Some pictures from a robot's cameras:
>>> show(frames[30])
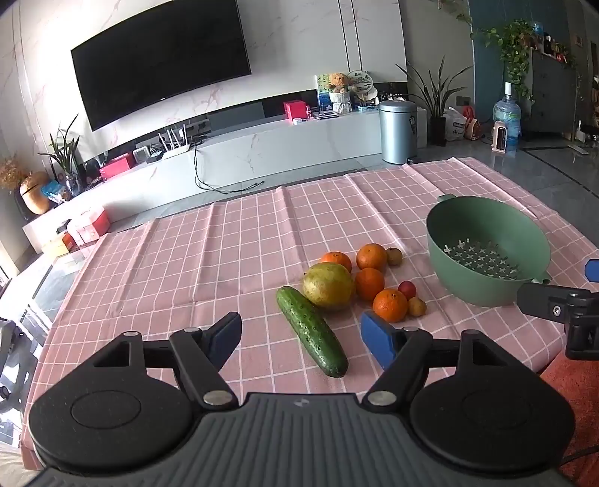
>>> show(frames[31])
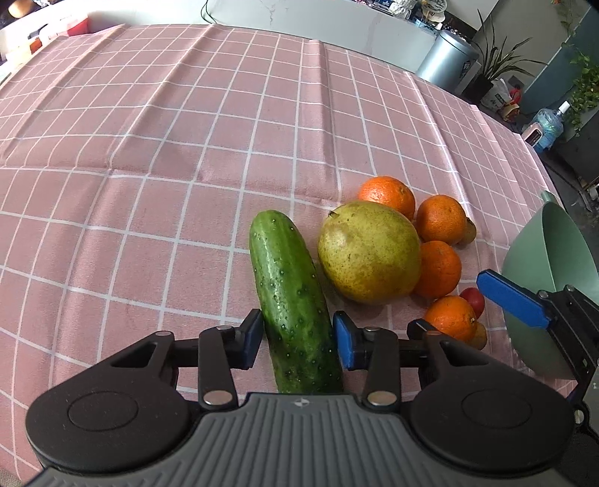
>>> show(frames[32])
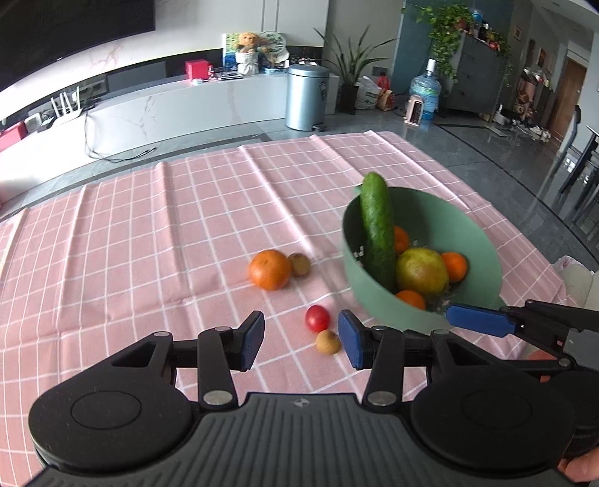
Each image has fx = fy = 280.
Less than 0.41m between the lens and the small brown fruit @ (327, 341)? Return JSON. {"estimate": true}
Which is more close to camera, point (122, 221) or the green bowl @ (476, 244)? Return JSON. {"estimate": "green bowl @ (476, 244)"}
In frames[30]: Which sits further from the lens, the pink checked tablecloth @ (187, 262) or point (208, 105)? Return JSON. {"estimate": "point (208, 105)"}
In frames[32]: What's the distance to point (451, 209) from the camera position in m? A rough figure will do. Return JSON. {"estimate_m": 0.3}
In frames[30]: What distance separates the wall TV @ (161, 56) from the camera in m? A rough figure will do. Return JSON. {"estimate_m": 1.3}
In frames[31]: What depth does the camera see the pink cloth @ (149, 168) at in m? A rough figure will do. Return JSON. {"estimate_m": 0.2}
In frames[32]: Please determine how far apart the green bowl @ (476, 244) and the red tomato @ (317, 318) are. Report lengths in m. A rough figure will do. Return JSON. {"estimate_m": 0.2}
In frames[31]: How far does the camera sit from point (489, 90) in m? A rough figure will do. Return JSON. {"estimate_m": 1.4}
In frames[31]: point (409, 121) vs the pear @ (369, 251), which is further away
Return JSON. {"estimate": "point (409, 121)"}
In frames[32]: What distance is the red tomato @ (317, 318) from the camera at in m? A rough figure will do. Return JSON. {"estimate_m": 0.3}
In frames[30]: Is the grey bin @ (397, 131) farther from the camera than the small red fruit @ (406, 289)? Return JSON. {"estimate": true}
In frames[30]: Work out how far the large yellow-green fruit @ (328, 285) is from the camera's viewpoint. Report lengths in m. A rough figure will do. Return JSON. {"estimate_m": 0.3}
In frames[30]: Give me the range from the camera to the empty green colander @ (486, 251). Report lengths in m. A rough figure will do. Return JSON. {"estimate_m": 0.4}
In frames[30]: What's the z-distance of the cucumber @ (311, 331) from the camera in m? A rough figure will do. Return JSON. {"estimate_m": 0.3}
